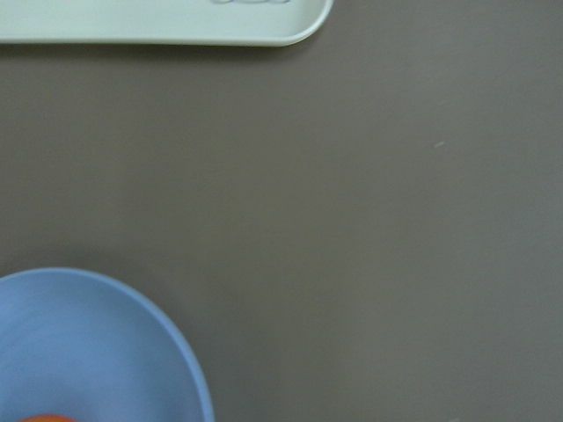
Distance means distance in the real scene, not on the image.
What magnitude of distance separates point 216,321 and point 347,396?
0.099 meters

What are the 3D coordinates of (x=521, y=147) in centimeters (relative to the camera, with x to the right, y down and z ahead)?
(15.7, -4.1, 26.7)

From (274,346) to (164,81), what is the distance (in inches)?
8.08

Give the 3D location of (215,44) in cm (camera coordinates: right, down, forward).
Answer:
(-4.8, -11.9, 29.2)

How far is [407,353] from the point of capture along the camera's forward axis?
10.31 inches

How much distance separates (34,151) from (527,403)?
380 mm

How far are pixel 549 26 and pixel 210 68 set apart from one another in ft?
0.768

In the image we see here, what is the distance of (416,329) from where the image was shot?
26.3cm

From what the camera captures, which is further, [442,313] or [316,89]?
[316,89]

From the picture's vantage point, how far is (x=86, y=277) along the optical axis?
265mm

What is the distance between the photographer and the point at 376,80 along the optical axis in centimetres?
28.1

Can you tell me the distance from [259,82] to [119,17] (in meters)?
0.118

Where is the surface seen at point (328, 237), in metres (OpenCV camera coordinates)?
(0.031, 0.019, 0.275)

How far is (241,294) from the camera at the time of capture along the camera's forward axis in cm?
27.8

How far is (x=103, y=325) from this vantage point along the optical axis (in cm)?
27.8

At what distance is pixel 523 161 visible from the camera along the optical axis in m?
0.266

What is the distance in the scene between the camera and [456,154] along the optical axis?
0.271 m

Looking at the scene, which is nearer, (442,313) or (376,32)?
(442,313)

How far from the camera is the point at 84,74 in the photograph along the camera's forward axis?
307mm

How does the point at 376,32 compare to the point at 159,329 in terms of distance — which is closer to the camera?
the point at 159,329

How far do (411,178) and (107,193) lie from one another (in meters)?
0.214
